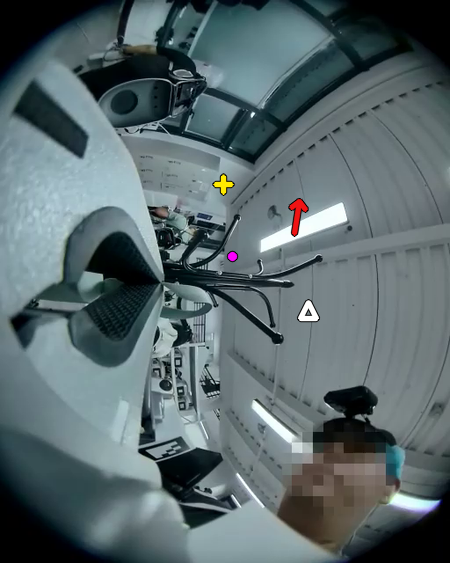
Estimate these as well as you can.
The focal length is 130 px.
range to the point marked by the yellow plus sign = 264 cm.
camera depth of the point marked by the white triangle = 156 cm.
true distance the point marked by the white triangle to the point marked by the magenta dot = 230 cm.
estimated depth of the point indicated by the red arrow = 170 cm.
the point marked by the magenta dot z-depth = 339 cm.
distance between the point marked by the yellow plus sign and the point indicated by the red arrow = 182 cm.
